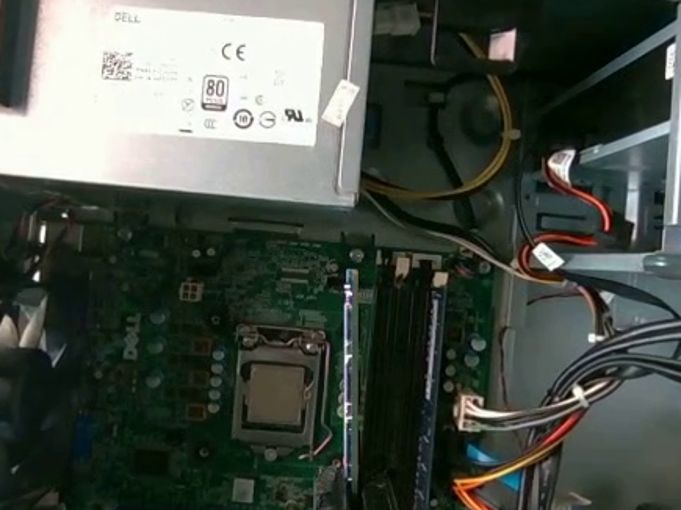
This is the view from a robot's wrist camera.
Question: What does the CPU socket measure across?
Answer: 2.0 inches

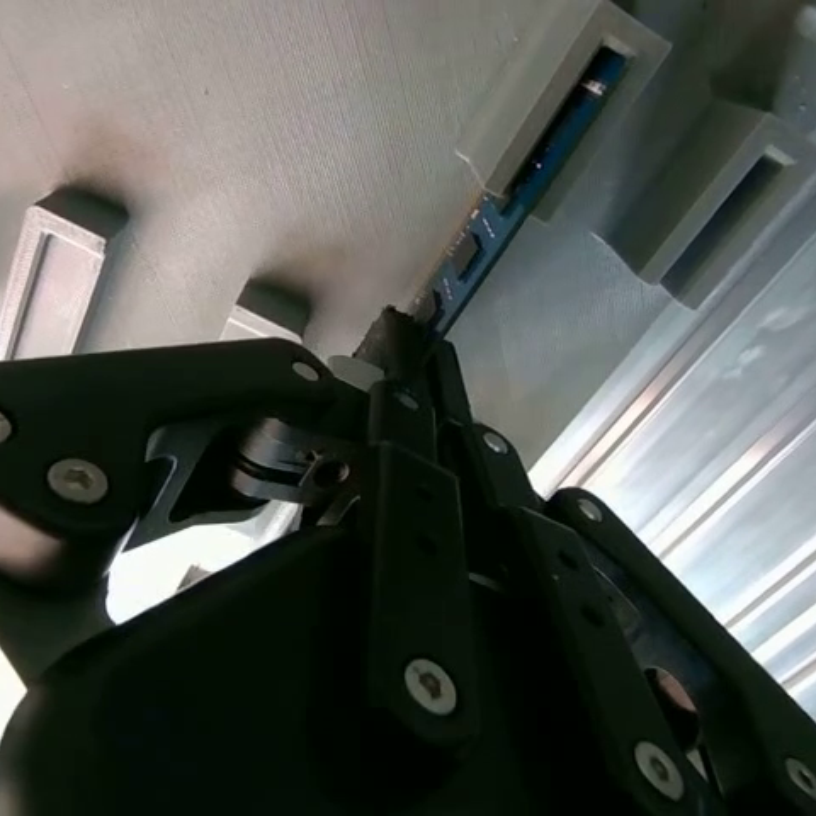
Question: What does the grey holder block seen at x=740, y=165 measure across?
Answer: 0.9 inches

